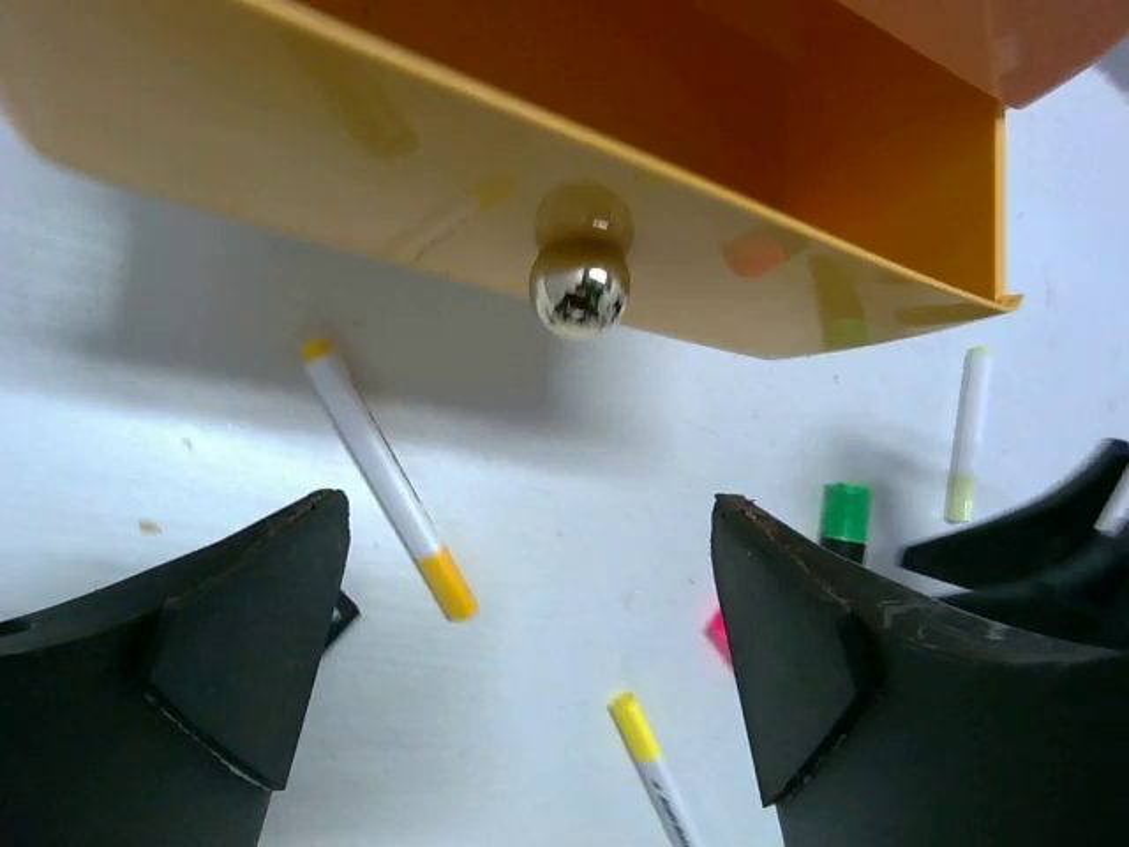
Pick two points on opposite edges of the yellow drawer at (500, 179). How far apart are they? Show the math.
True span ~ 21.7 cm
Edges: (106, 179), (1001, 179)
Span in the image = 1001 - 106 = 895 px
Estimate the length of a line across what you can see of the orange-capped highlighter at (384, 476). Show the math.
True span ~ 12.3 cm
Edges: (309, 342), (465, 618)
Span in the image = sqrt((465 - 309)**2 + (618 - 342)**2) = 317 px
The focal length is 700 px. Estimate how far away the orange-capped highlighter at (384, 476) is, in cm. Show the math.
Depth = focal length * true span / span in the image = 700 * 12.3 / 317 = 27.2 cm
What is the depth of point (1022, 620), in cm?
30.2
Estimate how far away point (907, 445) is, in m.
0.435
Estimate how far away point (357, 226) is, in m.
0.155
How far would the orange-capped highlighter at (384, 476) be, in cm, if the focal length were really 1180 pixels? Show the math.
Depth = focal length * true span / span in the image = 1180 * 12.3 / 317 = 45.8 cm
